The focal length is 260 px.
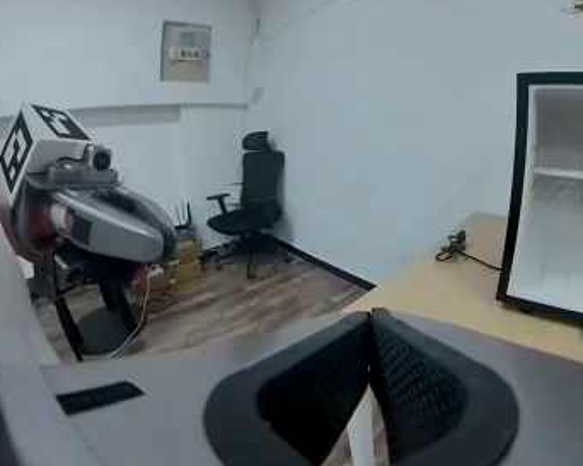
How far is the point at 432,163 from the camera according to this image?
1.160 metres

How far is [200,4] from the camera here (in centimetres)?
189.4

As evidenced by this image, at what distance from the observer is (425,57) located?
1.001m

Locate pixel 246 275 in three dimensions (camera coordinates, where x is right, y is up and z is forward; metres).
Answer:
(-0.377, -0.354, 2.245)

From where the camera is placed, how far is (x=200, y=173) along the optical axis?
8.055 ft

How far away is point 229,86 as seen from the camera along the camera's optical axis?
231.7 centimetres

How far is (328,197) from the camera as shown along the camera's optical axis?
6.234 ft

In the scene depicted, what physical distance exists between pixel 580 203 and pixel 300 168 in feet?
6.180

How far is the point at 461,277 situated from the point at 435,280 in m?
0.073

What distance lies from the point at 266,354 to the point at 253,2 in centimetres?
311.8

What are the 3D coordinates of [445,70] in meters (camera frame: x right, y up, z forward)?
(0.725, 0.793, 0.942)

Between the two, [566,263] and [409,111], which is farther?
[409,111]

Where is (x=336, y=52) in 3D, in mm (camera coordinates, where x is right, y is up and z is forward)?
(245, 1218, 1468)

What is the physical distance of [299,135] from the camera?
199.2cm

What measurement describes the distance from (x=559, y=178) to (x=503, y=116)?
0.643 m

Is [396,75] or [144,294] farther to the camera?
[144,294]

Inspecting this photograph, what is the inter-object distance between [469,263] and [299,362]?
0.749m

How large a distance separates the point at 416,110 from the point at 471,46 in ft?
1.429

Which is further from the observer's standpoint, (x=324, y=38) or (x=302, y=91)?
(x=302, y=91)

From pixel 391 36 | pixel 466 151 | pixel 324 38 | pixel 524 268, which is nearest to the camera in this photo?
pixel 524 268

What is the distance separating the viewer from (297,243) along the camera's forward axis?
7.871 feet

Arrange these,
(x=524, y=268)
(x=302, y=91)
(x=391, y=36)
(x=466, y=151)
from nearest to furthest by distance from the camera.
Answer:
1. (x=524, y=268)
2. (x=466, y=151)
3. (x=391, y=36)
4. (x=302, y=91)

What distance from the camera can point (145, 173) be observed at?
7.274 ft
